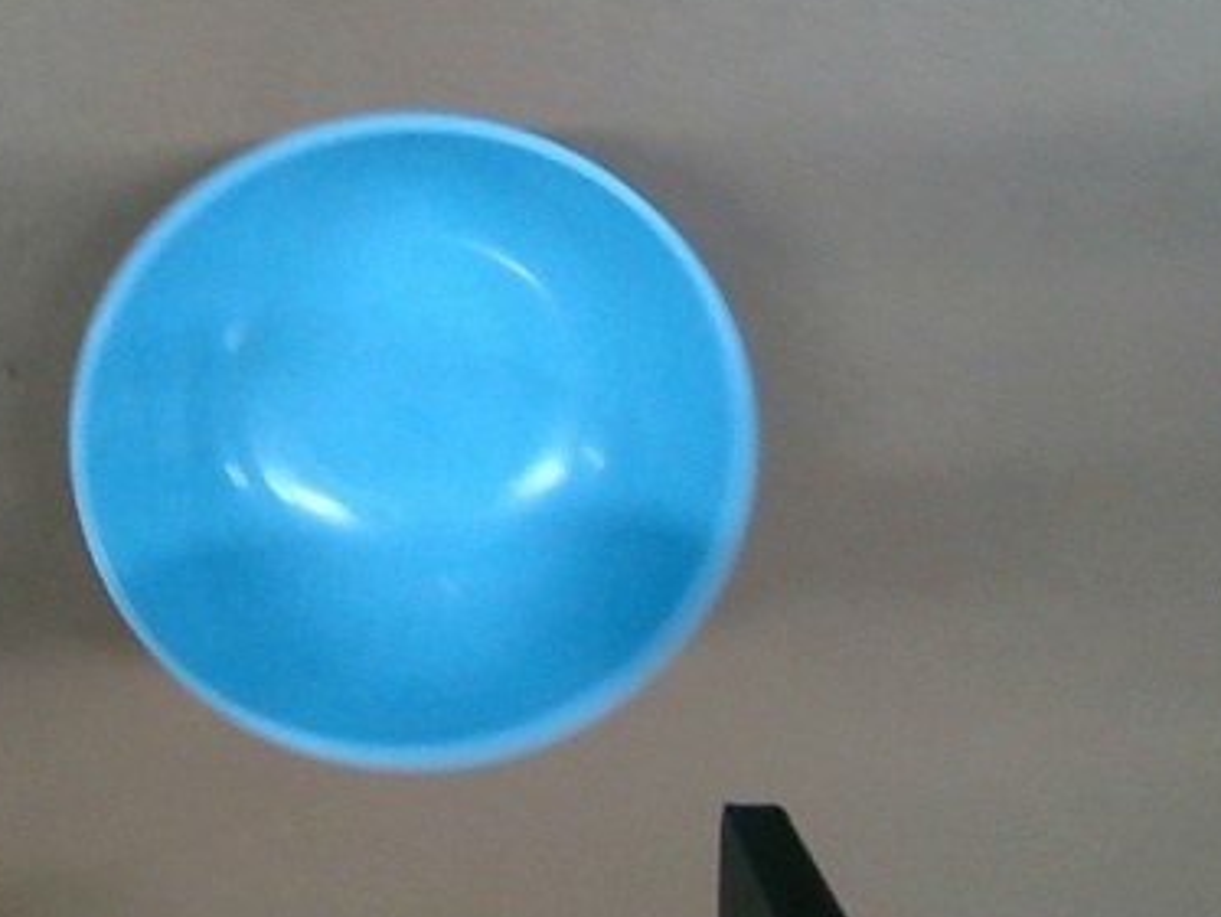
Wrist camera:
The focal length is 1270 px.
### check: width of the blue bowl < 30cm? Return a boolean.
True

